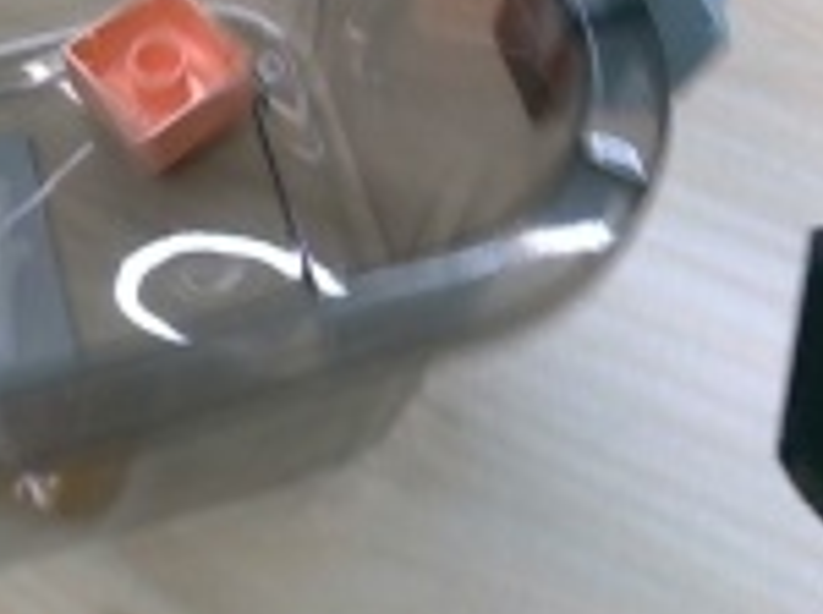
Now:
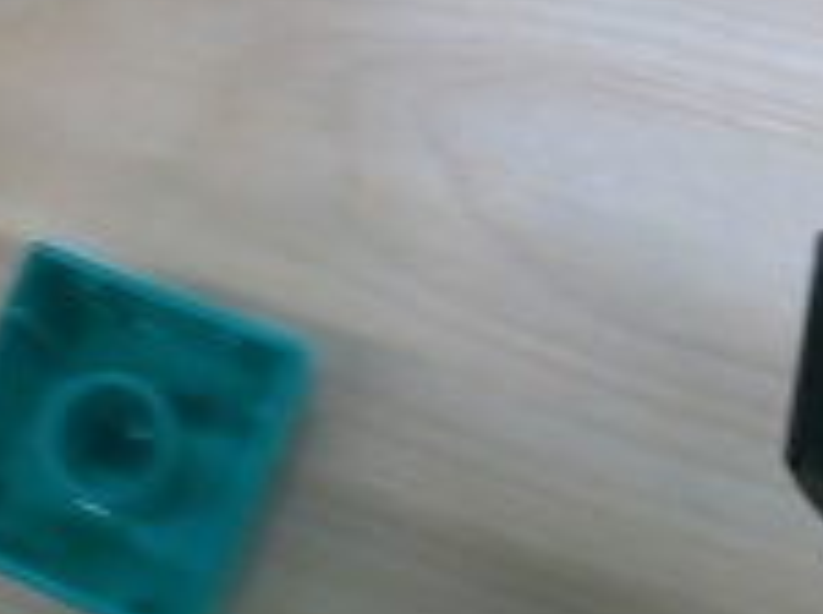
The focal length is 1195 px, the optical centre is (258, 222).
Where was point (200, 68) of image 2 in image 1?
[389, 612]
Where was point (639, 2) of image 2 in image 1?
out of view
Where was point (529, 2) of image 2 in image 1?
out of view
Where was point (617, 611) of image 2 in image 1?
out of view
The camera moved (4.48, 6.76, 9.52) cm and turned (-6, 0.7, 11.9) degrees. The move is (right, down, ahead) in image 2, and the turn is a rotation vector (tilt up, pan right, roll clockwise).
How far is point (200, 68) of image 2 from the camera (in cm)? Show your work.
Match in image 1: (389, 612)
Lens distortion: small
Without the rotation = (389, 612) rotated by (6, -0.7, -11.9) degrees = (434, 445)
Shift in y = 445 - 68 = 377 px
Pixels from centre = 445 - 222 = 223 px
Depth = (focal length * move down - pixels from centre * move ahead) / shift = (1195 * 6.76 - 223 * 9.52) / 377 = (8078.2 - 2122.96) / 377 = 5955.24 / 377 = 15.8 cm
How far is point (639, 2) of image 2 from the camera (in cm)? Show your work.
Match in image 1: out of view, so can't triangulate
Depth: about 15.2 cm
